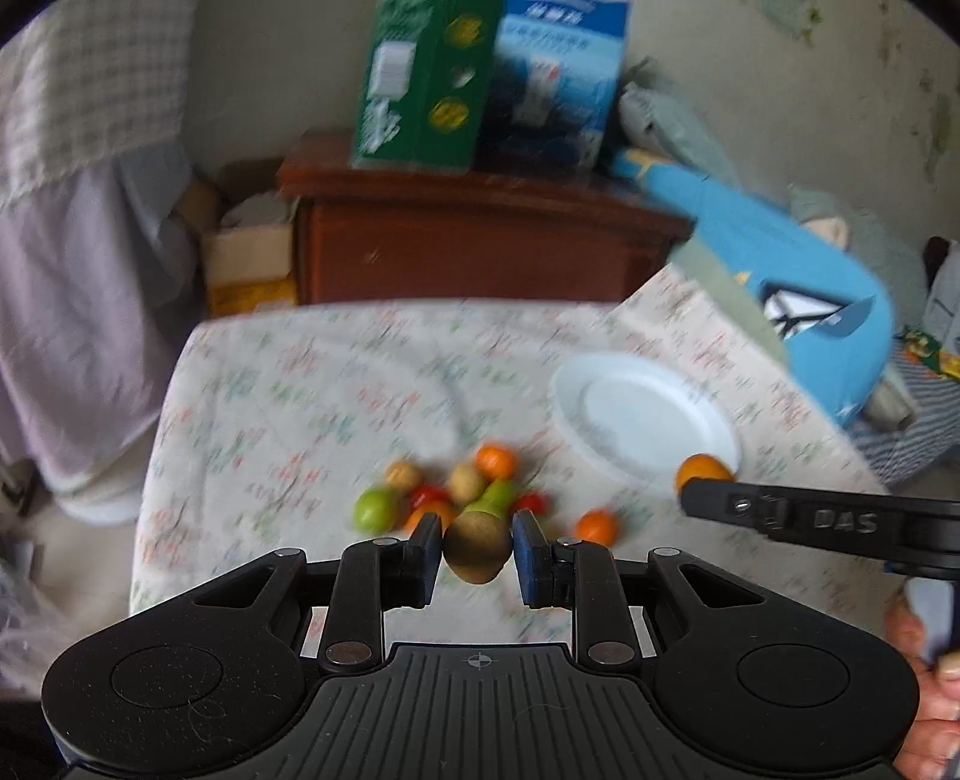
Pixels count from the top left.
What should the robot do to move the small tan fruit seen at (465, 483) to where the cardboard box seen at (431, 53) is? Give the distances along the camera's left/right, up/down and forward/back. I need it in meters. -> left: 0.034 metres, up: 0.375 metres, back: 0.007 metres
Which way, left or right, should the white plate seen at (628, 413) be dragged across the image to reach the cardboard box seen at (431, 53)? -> left
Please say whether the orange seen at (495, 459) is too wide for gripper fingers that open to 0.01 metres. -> yes
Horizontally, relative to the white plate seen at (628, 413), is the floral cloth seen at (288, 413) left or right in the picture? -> left
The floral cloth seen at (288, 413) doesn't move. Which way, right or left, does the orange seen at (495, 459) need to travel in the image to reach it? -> left
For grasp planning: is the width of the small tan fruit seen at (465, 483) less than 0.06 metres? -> yes
